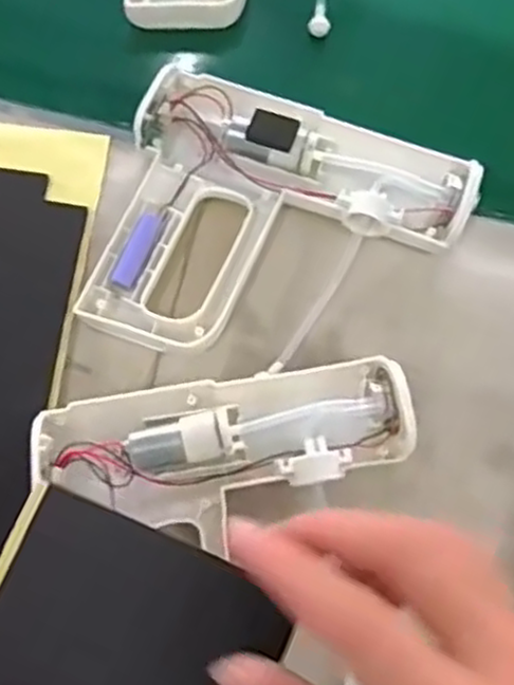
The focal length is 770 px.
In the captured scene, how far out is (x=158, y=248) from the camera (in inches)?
18.93

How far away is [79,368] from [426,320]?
0.739 feet

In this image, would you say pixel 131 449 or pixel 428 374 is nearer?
pixel 131 449

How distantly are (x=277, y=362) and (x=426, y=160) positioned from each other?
0.547ft

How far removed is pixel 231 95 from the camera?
1.676 feet

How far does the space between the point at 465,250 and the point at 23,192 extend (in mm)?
297

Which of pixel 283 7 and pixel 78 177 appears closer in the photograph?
pixel 78 177

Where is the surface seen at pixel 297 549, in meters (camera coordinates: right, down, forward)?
(0.012, 0.060, 0.225)

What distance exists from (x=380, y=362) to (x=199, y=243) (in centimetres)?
14.1

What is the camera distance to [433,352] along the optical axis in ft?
1.647

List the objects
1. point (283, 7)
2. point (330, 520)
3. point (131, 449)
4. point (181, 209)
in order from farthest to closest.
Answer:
point (283, 7)
point (181, 209)
point (131, 449)
point (330, 520)

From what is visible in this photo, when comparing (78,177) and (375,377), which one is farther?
(78,177)

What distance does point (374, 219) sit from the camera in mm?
487

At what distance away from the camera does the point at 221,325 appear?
0.487 metres

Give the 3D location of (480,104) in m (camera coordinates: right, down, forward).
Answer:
(0.185, -0.198, 0.649)

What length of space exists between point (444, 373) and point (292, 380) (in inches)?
4.09

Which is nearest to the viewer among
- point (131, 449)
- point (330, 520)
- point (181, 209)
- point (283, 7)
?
point (330, 520)

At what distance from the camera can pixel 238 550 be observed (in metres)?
0.228

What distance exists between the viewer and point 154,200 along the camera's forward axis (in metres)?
0.492

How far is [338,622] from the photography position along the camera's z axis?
21.3 centimetres

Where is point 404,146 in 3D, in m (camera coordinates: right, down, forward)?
(0.097, -0.129, 0.513)

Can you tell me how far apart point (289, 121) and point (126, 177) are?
0.115 m

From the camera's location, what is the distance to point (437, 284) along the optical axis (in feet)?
1.688
